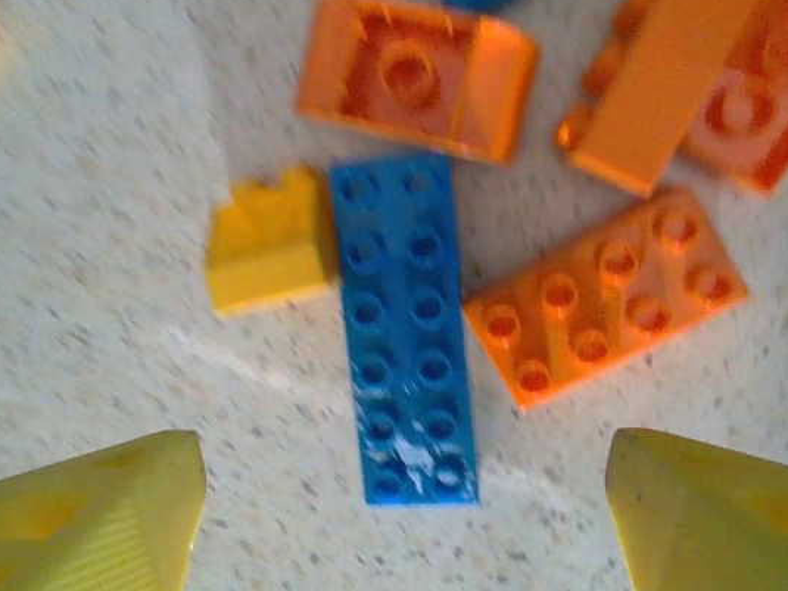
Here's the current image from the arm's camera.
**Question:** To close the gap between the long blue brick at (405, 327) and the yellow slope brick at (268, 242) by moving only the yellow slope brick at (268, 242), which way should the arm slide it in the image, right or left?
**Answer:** right

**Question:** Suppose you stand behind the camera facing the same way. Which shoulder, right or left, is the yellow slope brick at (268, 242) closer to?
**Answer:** left

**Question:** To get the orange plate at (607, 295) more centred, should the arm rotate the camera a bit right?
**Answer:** yes

